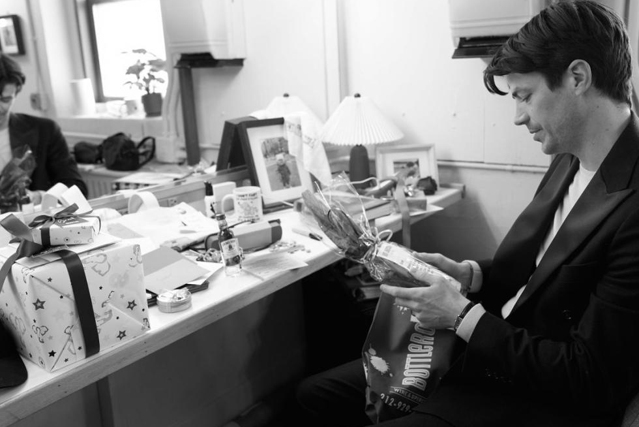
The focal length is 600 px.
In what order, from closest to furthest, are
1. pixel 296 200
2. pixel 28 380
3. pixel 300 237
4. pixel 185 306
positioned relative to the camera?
pixel 28 380 → pixel 185 306 → pixel 300 237 → pixel 296 200

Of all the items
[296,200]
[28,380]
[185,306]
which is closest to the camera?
[28,380]

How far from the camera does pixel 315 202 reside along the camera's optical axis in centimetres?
142

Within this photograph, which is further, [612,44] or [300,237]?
[300,237]

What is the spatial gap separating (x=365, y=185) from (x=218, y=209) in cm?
64

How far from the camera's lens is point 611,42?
3.48 feet

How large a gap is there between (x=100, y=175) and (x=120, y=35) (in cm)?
51

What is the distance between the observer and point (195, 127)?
7.88ft

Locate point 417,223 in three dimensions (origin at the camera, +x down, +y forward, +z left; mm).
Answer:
(46, 2672, -445)

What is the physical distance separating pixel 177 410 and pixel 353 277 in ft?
2.50

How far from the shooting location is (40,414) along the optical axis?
5.58 feet

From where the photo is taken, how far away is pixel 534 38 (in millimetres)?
1101

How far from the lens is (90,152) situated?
207 cm

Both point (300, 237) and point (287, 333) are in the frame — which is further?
point (287, 333)

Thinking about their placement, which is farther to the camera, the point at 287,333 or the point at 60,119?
the point at 287,333

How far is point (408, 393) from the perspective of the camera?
125 cm

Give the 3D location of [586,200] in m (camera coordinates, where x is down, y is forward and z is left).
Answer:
(-0.03, 1.10, -0.50)

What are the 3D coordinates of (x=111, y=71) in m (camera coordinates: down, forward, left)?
(-0.50, 2.15, 0.73)

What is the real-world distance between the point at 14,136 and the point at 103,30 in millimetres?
478

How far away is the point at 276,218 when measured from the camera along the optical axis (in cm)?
200

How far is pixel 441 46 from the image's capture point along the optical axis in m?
2.43

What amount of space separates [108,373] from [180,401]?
1.03 metres

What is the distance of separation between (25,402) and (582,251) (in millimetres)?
993
